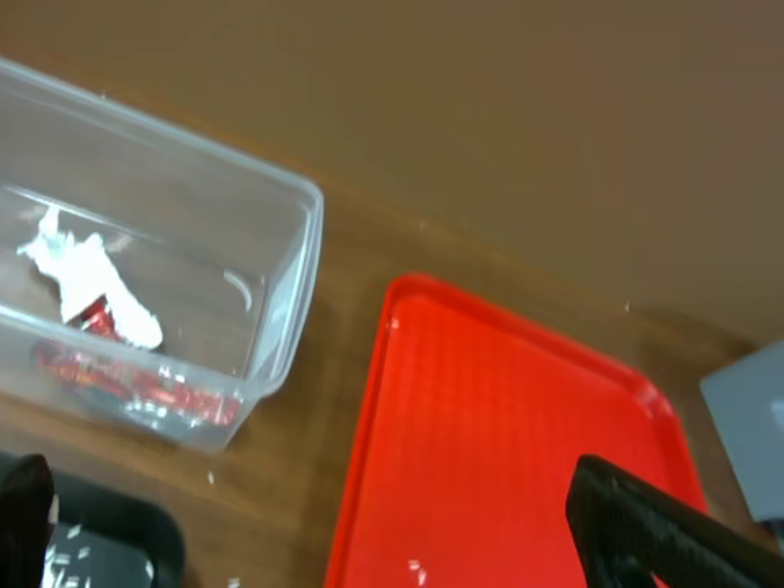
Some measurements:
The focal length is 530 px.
- jaw tip to the black tray distance: 21.5 centimetres.
